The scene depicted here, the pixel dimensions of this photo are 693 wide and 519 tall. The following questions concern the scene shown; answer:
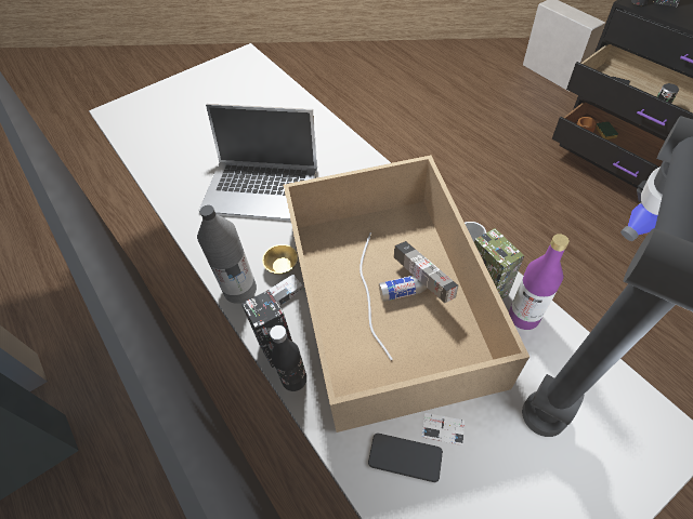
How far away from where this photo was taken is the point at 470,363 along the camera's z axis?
1.141 metres

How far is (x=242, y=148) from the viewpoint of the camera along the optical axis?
5.017 ft

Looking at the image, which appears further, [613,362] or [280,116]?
[280,116]

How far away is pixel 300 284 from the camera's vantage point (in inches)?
50.01

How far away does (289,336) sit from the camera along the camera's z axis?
1.106 m

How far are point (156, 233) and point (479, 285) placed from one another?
76.43 inches

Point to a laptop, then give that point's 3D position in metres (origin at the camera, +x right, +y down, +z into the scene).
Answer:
[259, 158], at (-0.272, -0.316, 1.544)

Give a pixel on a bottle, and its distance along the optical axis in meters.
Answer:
(225, 256), 1.117 meters

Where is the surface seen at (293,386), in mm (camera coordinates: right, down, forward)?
(-117, 284, 1105)

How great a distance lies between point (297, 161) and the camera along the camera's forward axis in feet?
5.020

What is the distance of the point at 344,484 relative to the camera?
1.005 metres

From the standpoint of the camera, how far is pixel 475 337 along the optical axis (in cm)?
117.9

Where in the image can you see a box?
(426, 271)

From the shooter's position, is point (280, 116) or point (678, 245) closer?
point (678, 245)

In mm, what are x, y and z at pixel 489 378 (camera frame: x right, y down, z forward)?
(295, 246, 1017)

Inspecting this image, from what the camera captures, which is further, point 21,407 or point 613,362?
point 21,407

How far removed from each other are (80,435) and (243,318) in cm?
120.2

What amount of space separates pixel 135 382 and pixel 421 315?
72.1cm

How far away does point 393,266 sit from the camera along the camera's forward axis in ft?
4.311

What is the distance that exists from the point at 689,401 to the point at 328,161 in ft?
5.466
